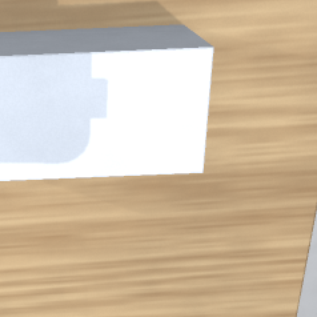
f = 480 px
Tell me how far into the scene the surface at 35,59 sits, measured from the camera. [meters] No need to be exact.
0.18 m
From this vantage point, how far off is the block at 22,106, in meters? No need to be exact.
0.19 m
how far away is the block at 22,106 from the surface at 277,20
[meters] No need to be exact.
0.14 m
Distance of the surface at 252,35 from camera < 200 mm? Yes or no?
no
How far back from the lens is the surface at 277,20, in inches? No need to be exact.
10 in
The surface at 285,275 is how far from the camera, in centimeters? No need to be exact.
32 cm
